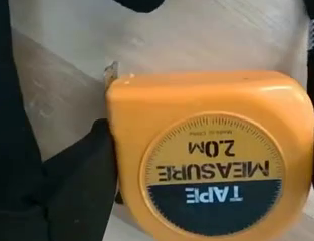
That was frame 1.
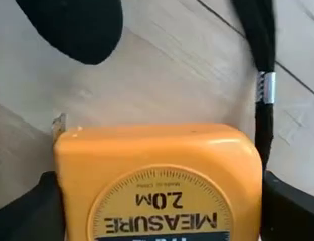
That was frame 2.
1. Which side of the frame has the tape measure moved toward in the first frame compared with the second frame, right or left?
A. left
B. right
B. right
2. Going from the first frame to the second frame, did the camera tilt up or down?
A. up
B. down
A. up
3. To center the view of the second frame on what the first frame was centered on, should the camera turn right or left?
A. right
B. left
B. left
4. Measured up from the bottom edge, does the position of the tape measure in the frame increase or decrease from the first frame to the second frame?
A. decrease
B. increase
A. decrease
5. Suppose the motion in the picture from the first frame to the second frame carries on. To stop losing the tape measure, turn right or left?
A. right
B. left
B. left
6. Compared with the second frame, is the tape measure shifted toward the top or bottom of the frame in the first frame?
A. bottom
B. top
B. top
